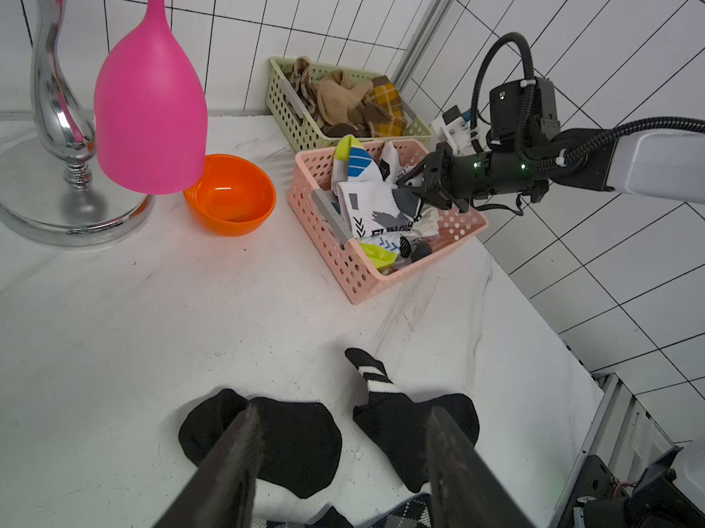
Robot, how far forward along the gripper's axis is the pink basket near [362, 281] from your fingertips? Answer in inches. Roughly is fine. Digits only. 11
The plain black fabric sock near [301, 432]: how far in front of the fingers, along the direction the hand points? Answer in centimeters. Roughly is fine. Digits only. 14
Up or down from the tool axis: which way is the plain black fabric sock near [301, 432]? down
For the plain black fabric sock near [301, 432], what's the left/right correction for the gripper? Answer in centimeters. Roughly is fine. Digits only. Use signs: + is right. -3
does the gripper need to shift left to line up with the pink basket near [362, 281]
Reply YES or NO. NO
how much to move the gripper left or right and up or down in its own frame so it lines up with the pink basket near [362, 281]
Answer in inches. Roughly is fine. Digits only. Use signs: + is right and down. 2, 6
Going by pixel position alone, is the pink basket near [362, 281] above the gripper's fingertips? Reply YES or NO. YES
